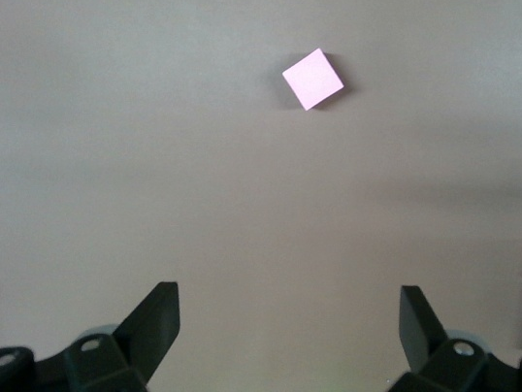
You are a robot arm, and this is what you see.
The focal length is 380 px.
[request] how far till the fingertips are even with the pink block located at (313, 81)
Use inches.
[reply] 13.8 inches.
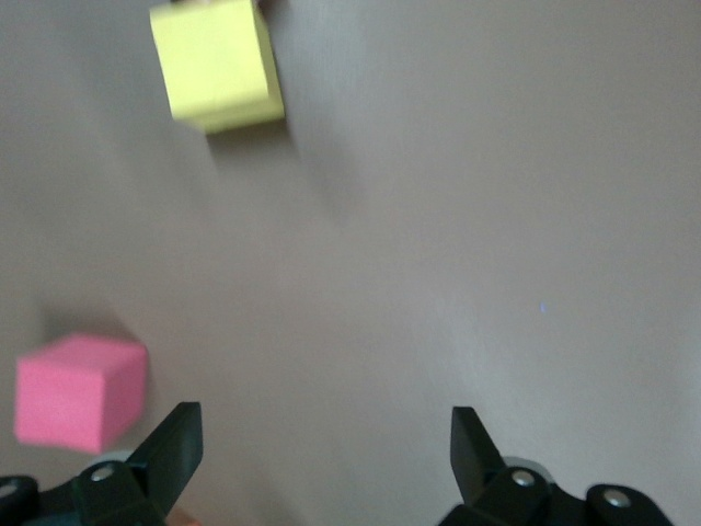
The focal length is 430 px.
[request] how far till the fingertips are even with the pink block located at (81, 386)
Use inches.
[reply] 5.0 inches.
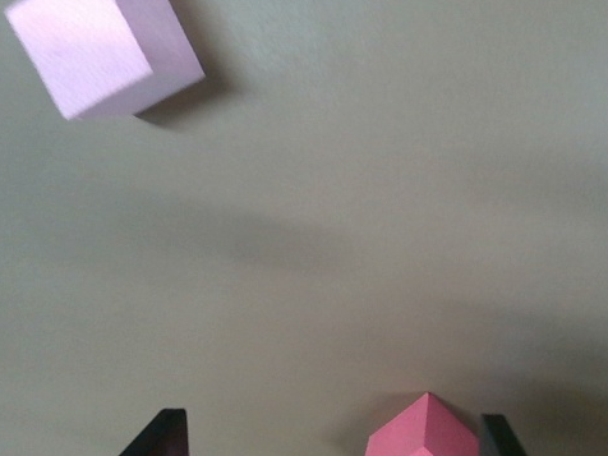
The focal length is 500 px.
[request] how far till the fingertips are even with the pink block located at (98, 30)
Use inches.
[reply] 3.9 inches.
